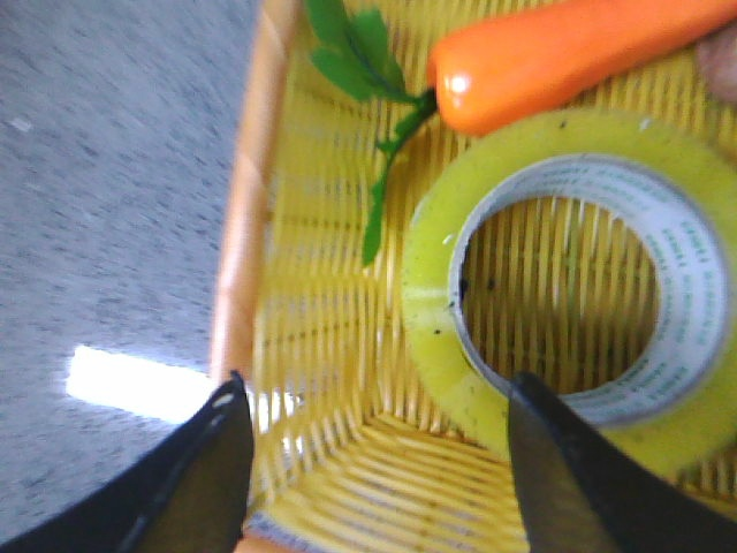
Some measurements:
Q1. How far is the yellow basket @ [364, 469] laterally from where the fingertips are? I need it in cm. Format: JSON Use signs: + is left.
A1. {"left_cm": 0.3}

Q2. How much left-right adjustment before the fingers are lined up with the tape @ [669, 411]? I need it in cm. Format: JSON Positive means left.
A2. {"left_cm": -9.0}

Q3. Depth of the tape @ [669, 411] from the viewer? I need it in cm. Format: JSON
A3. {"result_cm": 17.3}

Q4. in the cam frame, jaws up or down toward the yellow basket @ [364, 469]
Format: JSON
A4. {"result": "down"}

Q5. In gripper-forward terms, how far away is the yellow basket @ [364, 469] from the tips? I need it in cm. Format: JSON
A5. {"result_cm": 5.9}

